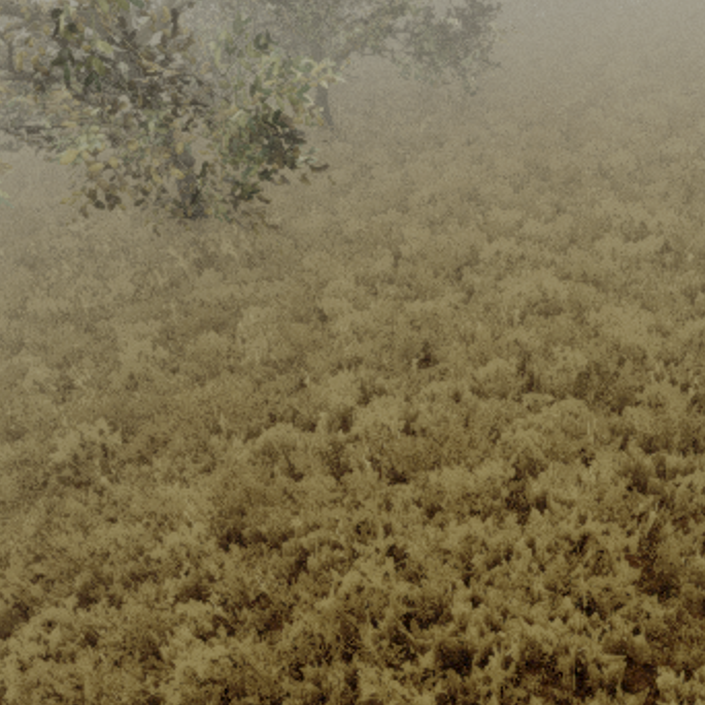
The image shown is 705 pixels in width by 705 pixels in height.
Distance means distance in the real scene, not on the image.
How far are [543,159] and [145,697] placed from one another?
1235 centimetres

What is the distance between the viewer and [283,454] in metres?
7.41

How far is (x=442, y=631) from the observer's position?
487 centimetres

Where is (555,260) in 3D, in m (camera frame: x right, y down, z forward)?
(3.20, -1.41, 10.12)

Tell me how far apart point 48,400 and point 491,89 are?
1767 cm

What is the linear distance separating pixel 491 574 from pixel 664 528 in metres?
1.57

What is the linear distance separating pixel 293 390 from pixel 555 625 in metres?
4.89

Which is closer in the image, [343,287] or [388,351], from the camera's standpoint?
[388,351]

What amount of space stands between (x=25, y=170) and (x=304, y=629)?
1725 centimetres

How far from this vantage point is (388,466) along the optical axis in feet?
22.0

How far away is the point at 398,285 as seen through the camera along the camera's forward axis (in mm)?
10422

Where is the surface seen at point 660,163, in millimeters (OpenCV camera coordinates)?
(6291, -3807, 13044)

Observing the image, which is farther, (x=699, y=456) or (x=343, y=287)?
(x=343, y=287)

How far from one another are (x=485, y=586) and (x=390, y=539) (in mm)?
970

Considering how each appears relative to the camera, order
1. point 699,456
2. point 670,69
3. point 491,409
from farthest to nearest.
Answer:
point 670,69
point 491,409
point 699,456

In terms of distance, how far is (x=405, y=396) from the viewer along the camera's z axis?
7873 millimetres

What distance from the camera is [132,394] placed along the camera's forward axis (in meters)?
8.64

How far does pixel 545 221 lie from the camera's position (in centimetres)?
1176

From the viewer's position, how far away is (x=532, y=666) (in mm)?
4709

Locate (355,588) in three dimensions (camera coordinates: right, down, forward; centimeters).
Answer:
(4, 187, 510)

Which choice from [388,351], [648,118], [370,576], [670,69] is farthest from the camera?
[670,69]

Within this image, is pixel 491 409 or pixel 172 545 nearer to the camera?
pixel 172 545
